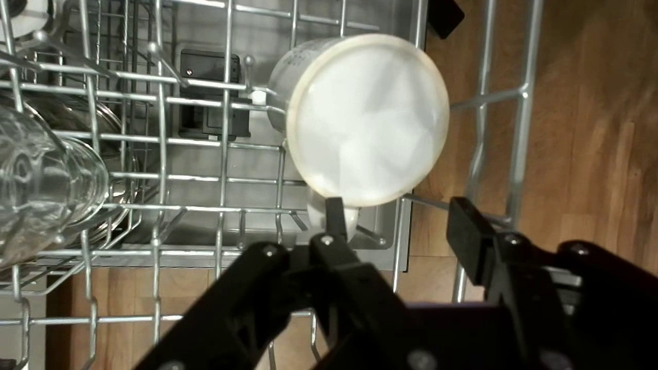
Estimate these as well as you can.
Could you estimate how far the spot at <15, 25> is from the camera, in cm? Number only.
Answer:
24.9
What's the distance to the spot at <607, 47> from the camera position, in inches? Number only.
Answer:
39.4
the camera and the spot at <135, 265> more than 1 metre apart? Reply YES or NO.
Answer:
NO.
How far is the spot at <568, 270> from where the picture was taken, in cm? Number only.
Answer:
11.7
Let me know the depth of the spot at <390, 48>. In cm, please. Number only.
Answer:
16.7
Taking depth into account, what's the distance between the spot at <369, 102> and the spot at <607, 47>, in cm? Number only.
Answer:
114.3
